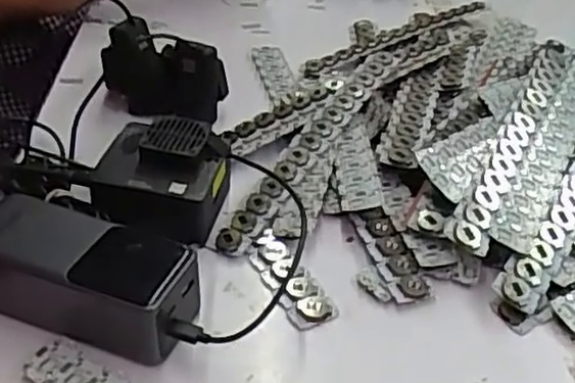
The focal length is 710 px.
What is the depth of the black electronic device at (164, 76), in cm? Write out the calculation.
Endpoints: (103, 69), (224, 69)
True size ≈ 10.1 cm
Size in the image = 224 − 103 = 121 px
Depth = focal length × true size ÷ size in the image = 710 × 10.1 ÷ 121 = 59.3 cm
